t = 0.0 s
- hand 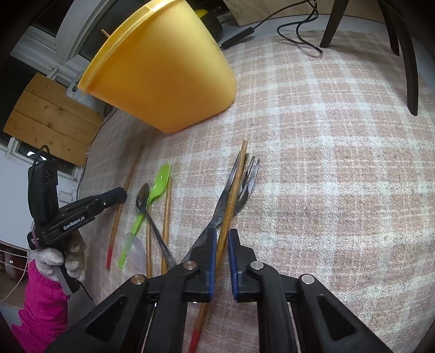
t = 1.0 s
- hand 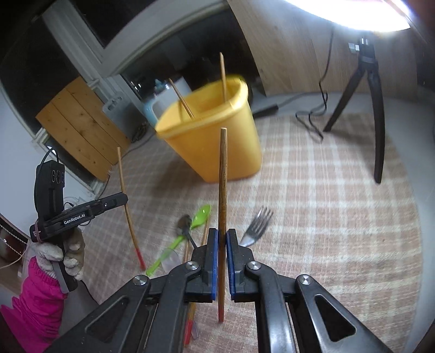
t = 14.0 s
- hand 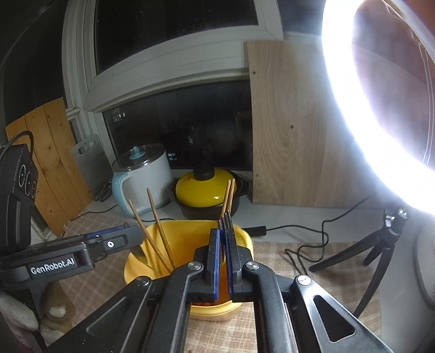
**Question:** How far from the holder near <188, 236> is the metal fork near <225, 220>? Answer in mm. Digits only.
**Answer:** 110

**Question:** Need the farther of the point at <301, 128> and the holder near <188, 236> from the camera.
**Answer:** point at <301, 128>

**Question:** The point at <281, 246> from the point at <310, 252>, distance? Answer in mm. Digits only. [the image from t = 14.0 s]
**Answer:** 67

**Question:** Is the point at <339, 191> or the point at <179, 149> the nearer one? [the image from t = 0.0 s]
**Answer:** point at <339, 191>

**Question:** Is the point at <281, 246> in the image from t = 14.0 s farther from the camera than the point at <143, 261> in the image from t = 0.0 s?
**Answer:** yes

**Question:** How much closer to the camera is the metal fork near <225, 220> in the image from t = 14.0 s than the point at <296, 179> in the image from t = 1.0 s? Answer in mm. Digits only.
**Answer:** 114

